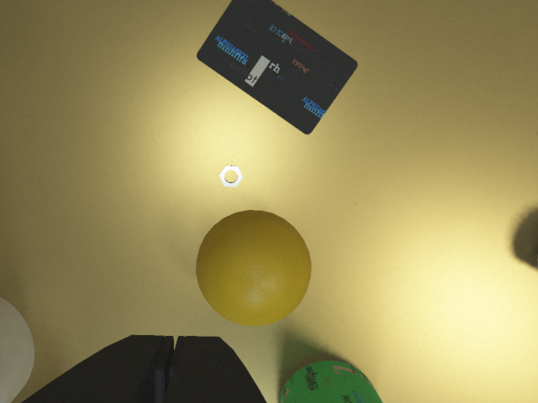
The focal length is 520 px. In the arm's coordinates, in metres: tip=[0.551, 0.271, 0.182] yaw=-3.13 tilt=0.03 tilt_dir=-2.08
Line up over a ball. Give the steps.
Ball: pixel (253, 268)
Where the gripper would land: (211, 207)
Gap right in the picture ≈ 0.024 m
Gap up in the picture ≈ -0.023 m
Picture right, in the arm's axes = (cos(yaw), sin(yaw)) = (cos(-3.13), sin(-3.13)) = (-1.000, -0.012)
Picture up, in the arm's axes = (-sin(yaw), cos(yaw)) = (0.012, -1.000)
Move = gap right × picture right + gap up × picture up = 0.024 × (-1.000, -0.012) + (-0.023) × (0.012, -1.000) = (-0.024, 0.023) m
New position = tip + move = (0.551, 0.271) + (-0.024, 0.023) = (0.527, 0.294) m
Distance to move = √((-0.024)² + 0.023²) = 0.033 m
Already lined up (within 0.02 m)? 0.033 ≥ 0.02, so no
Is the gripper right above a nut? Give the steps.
Nut: pixel (225, 181)
Where the gripper would land: (211, 207)
Gap right in the picture ≈ 0.008 m
Gap up in the picture ≈ 0.017 m
Picture right, in the arm's axes = (cos(yaw), sin(yaw)) = (cos(-3.13), sin(-3.13)) = (-1.000, -0.012)
Picture up, in the arm's axes = (-sin(yaw), cos(yaw)) = (0.012, -1.000)
Move = gap right × picture right + gap up × picture up = 0.008 × (-1.000, -0.012) + 0.017 × (0.012, -1.000) = (-0.008, -0.017) m
New position = tip + move = (0.551, 0.271) + (-0.008, -0.017) = (0.543, 0.254) m
Distance to move = √((-0.008)² + (-0.017)²) = 0.019 m
Lined up (within 0.02 m)? 0.019 < 0.02, so yes
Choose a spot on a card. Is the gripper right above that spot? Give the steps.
Card: pixel (277, 61)
Where the gripper would land: (211, 207)
Gap right in the picture ≈ 0.039 m
Gap up in the picture ≈ 0.091 m
Picture right, in the arm's axes = (cos(yaw), sin(yaw)) = (cos(-3.13), sin(-3.13)) = (-1.000, -0.012)
Picture up, in the arm's axes = (-sin(yaw), cos(yaw)) = (0.012, -1.000)
Move = gap right × picture right + gap up × picture up = 0.039 × (-1.000, -0.012) + 0.091 × (0.012, -1.000) = (-0.038, -0.091) m
New position = tip + move = (0.551, 0.271) + (-0.038, -0.091) = (0.513, 0.180) m
Distance to move = √((-0.038)² + (-0.091)²) = 0.099 m
Lined up (within 0.02 m)? 0.099 ≥ 0.02, so no
